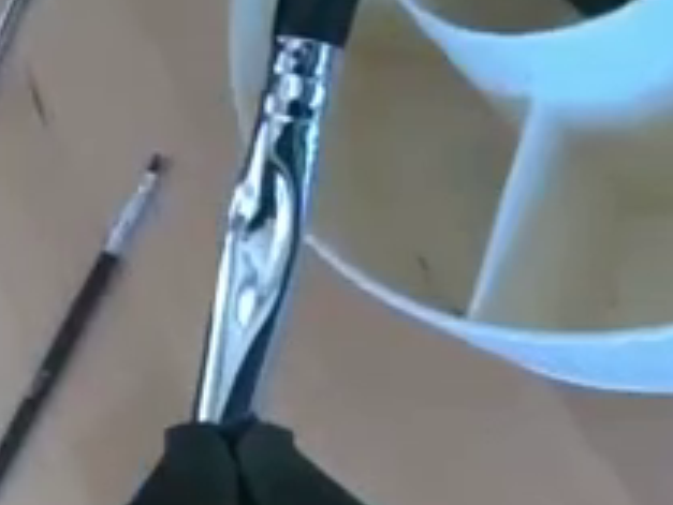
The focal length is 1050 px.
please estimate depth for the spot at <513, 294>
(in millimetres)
218 millimetres
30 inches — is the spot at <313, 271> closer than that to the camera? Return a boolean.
True
